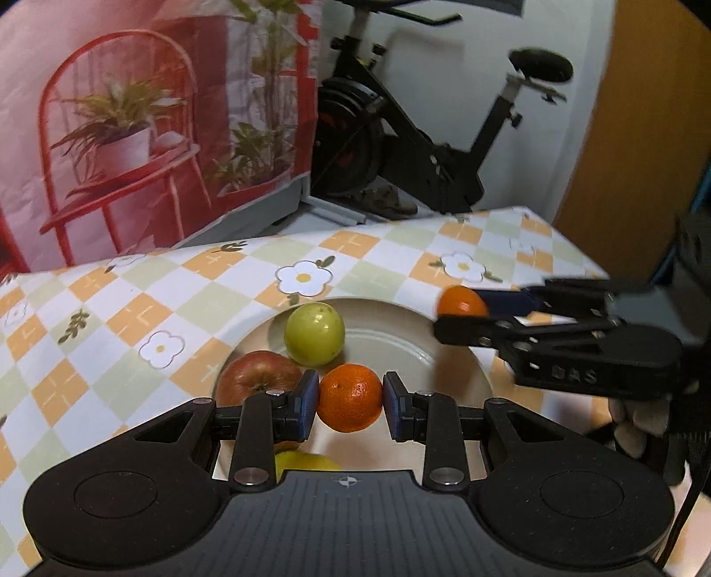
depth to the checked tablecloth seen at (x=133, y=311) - 281mm
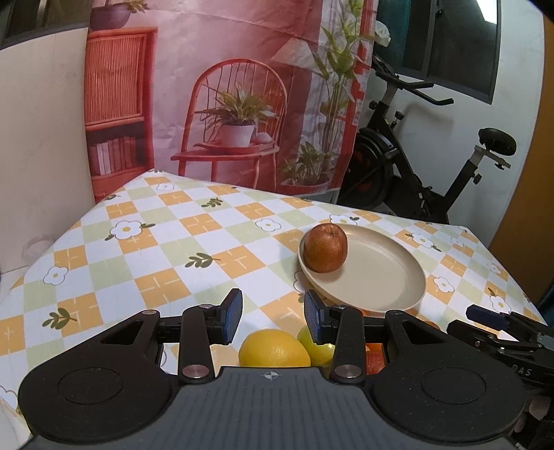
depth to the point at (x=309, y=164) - 1207mm
